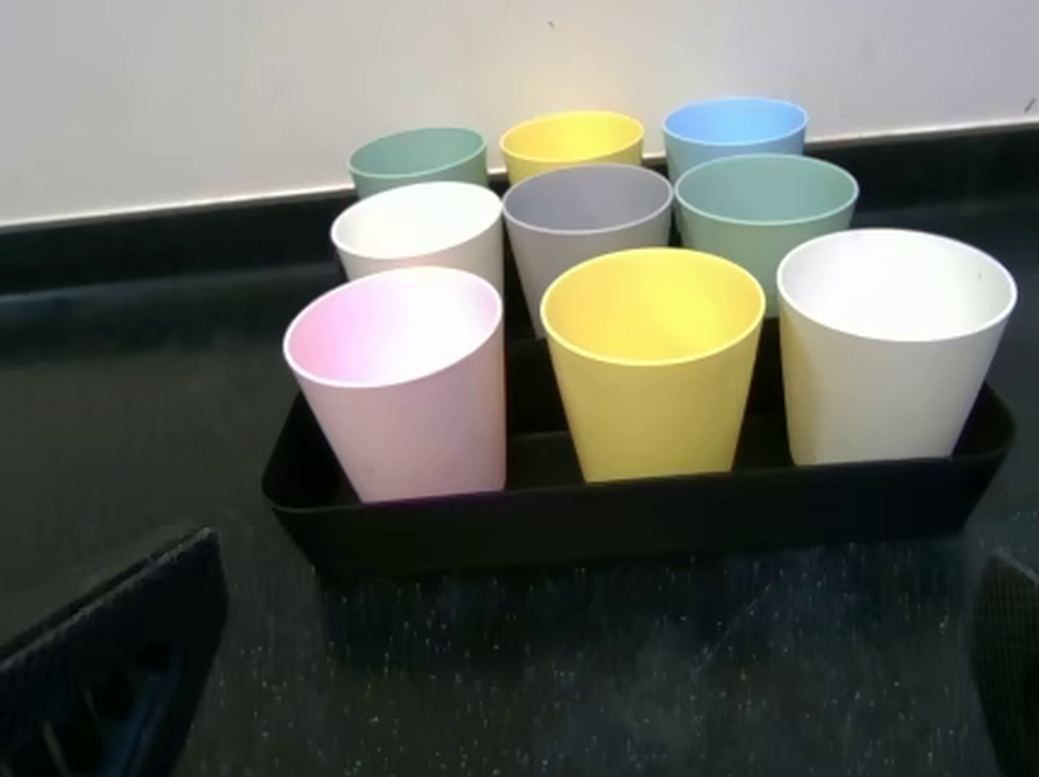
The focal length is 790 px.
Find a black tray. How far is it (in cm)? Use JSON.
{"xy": [773, 502], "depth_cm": 31.2}
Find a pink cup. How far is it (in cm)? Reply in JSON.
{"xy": [391, 349], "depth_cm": 35.7}
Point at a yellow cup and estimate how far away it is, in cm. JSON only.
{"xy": [655, 308], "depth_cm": 36.5}
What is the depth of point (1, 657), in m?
0.064
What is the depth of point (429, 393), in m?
0.288
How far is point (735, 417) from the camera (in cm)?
31.8
